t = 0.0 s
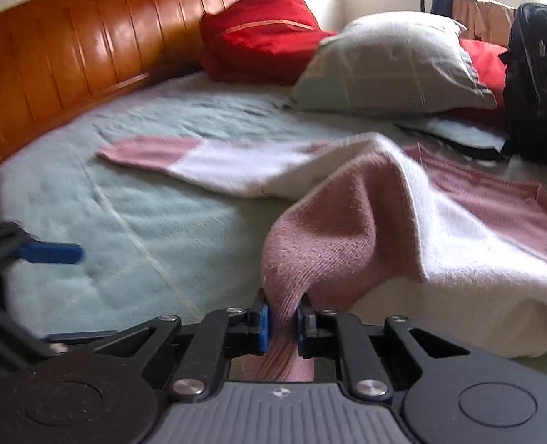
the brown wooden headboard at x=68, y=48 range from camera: 81.3 cm.
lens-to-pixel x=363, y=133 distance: 52.0 cm.
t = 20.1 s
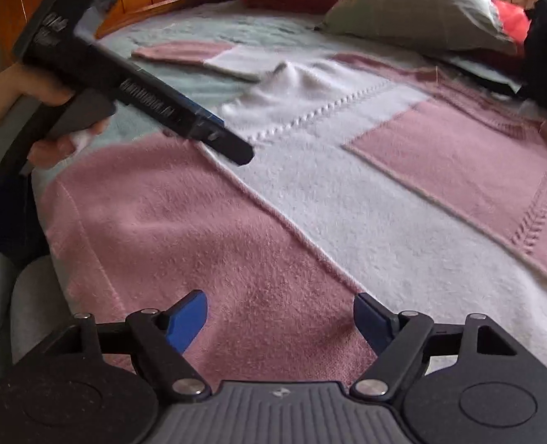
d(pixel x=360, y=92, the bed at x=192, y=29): 60.4 cm.
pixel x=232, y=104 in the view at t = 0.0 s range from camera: 73.0 cm.
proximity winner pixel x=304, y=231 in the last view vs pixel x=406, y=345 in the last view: Pixel x=406, y=345 in the last view.
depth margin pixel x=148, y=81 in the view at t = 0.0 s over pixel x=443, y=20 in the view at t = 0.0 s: 40.6 cm.
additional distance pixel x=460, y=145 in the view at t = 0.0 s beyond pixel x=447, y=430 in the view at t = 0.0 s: 38.6 cm.
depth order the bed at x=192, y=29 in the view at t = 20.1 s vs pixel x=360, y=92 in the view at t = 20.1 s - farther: The bed at x=192, y=29 in the view at t = 20.1 s.
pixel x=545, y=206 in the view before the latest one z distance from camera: 27.8 cm.
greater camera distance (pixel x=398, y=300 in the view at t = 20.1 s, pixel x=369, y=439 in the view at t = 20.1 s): Pixel x=398, y=300 in the view at t = 20.1 s.
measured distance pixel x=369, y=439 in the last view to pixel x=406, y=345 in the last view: 3.6 cm.
